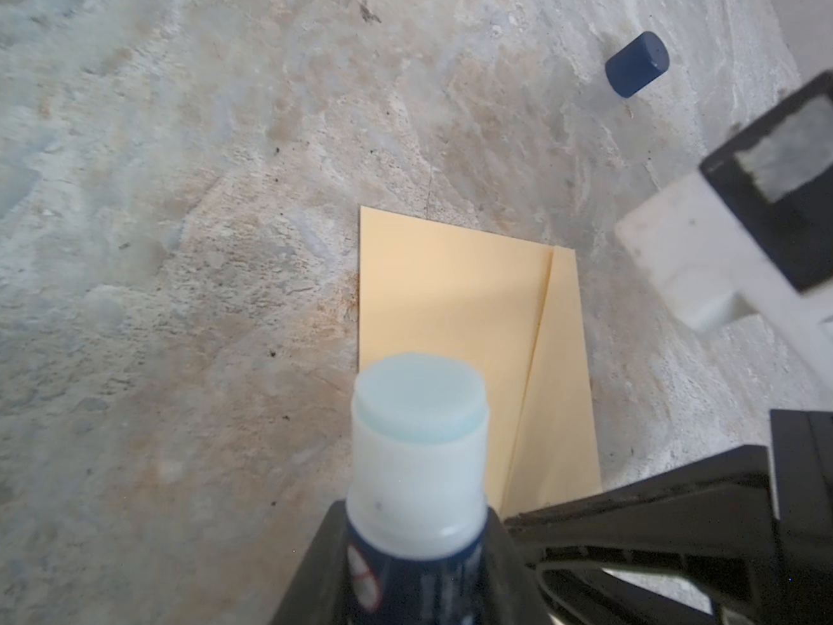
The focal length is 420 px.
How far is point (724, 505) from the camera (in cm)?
10.2
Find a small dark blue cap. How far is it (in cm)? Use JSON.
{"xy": [637, 64], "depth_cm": 24.9}
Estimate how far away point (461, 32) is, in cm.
20.9
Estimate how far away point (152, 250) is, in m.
0.122
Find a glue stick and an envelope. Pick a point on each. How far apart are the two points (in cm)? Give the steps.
Glue stick: pixel (400, 569), depth ~ 7.0 cm
Envelope: pixel (472, 296), depth ~ 17.1 cm
Offset across the image ~ 4.7 cm
Depth offset = 17.1 - 7.0 = 10.1 cm
Total distance = sqrt(offset across the image**2 + depth offset**2) = sqrt(4.7**2 + 10.1**2) = 11.1 cm
